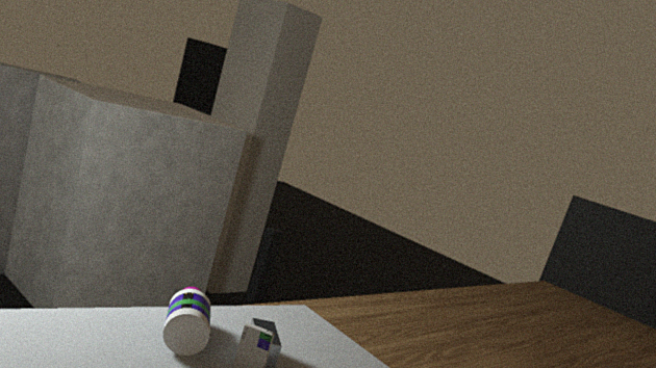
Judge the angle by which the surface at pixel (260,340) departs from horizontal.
Approximately 90°.

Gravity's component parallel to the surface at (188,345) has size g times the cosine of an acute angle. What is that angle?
Approximately 0°.

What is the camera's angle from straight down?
Approximately 82°.

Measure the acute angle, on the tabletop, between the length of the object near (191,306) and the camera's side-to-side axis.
Approximately 80°.

